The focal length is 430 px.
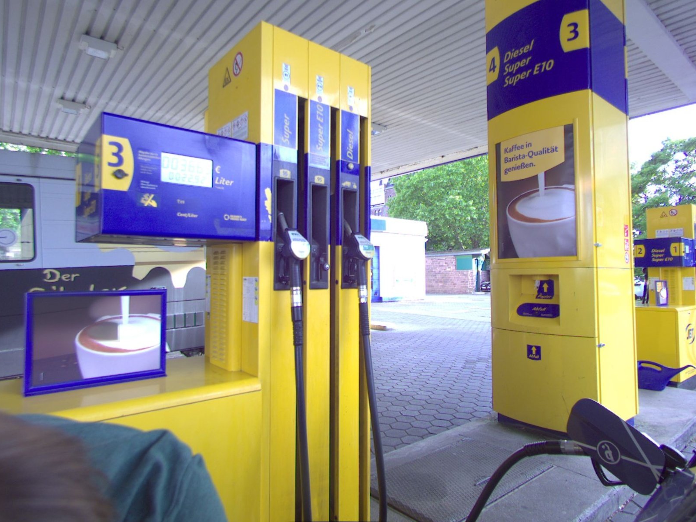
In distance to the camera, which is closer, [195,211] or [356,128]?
[195,211]

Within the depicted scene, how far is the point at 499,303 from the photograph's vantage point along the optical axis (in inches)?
149

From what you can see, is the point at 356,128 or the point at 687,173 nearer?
the point at 356,128

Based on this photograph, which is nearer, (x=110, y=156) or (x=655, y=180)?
(x=110, y=156)

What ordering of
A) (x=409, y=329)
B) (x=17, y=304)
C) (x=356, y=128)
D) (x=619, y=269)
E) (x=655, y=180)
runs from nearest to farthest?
1. (x=356, y=128)
2. (x=619, y=269)
3. (x=17, y=304)
4. (x=409, y=329)
5. (x=655, y=180)

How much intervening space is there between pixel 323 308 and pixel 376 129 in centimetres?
884

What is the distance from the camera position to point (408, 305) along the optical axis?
2136 cm

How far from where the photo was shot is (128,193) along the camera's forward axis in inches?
52.9

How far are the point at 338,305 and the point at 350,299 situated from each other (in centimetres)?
42

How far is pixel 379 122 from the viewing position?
1871mm

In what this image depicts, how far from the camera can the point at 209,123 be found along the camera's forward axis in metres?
1.35

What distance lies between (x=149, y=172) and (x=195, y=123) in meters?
0.27

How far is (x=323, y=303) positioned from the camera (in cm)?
1045

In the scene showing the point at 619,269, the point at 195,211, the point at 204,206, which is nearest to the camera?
the point at 195,211

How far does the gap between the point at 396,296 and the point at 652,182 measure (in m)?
18.5

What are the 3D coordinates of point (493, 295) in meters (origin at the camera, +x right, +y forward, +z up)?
(1.29, 3.87, -0.30)

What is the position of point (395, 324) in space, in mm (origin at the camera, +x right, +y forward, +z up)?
(1354, 12330, -1750)

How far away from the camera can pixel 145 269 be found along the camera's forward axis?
4.77 metres

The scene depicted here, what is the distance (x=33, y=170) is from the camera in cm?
440

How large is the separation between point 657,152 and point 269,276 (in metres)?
21.4

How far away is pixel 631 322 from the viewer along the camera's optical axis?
5.51m

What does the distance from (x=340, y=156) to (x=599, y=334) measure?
11.7 meters

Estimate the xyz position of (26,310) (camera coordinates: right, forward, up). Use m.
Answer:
(-3.18, 4.23, -0.47)
